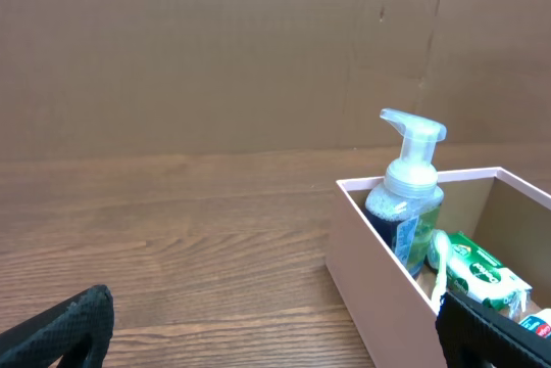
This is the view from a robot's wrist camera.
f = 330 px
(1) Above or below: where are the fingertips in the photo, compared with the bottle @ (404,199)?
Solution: Below
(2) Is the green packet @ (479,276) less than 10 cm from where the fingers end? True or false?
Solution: False
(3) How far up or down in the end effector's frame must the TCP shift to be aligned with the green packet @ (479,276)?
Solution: 14.3 cm down
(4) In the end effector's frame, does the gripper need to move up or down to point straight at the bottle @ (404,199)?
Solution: Down
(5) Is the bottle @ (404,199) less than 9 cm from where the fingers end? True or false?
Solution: False
